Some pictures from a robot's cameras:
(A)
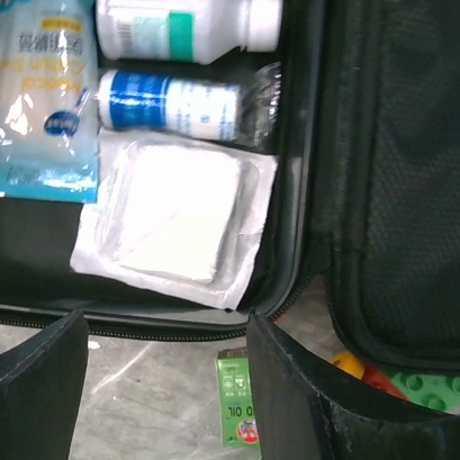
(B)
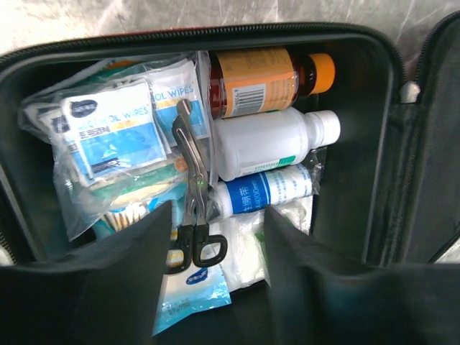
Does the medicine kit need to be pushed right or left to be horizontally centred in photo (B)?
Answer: right
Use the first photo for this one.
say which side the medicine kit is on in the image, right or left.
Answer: right
